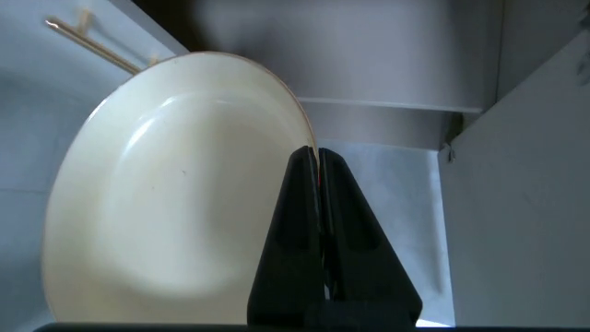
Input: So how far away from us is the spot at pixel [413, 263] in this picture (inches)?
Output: 30.4
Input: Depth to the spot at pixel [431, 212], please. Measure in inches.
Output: 30.6
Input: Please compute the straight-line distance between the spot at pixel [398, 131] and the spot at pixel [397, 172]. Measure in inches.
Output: 5.1
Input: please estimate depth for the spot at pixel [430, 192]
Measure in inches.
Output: 30.9
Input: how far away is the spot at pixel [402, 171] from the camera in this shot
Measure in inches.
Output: 31.9
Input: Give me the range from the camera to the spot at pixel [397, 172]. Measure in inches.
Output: 32.0
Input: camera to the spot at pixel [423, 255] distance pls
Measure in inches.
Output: 30.3
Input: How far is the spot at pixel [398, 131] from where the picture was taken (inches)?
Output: 29.0
